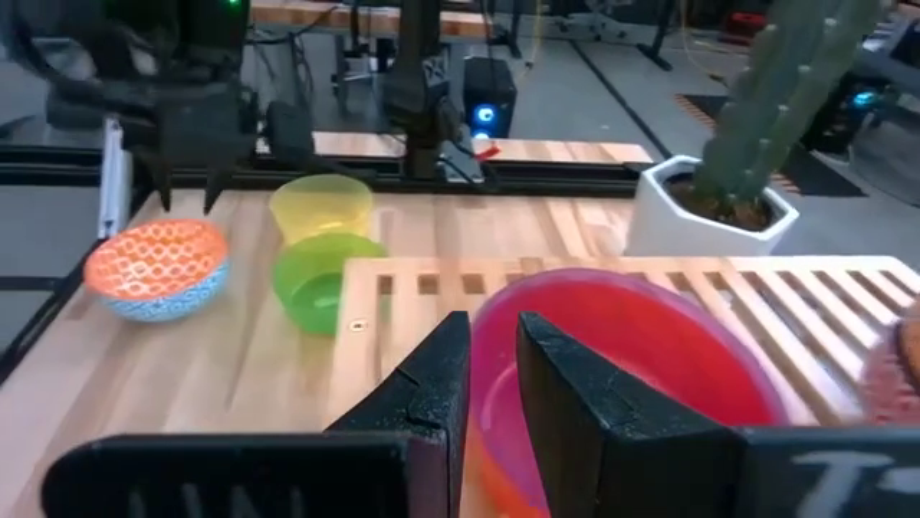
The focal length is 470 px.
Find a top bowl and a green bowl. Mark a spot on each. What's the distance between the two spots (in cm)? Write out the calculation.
Top bowl: at (321, 203), depth ~ 59.4 cm
Green bowl: at (308, 272), depth ~ 50.8 cm
Offset in the image plane ~ 8.5 cm
Depth offset = 59.4 - 50.8 = 8.6 cm
Straight-line distance = sqrt(offset in the image plane**2 + depth offset**2) = sqrt(8.5**2 + 8.6**2) = 12.1 cm
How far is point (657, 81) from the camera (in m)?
3.975
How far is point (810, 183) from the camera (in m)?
2.651
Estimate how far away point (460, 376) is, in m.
0.075
